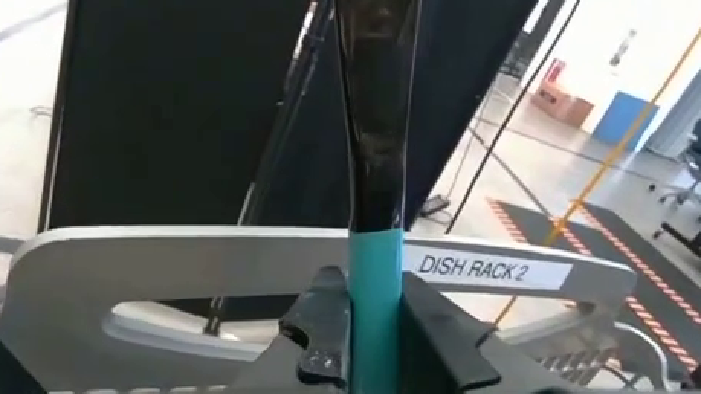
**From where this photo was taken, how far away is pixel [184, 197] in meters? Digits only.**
1.27

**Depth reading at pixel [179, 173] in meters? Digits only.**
1.24

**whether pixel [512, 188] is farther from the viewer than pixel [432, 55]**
yes

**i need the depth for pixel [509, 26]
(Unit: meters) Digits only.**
1.25

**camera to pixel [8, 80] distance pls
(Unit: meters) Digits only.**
2.39

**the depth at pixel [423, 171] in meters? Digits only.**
1.45

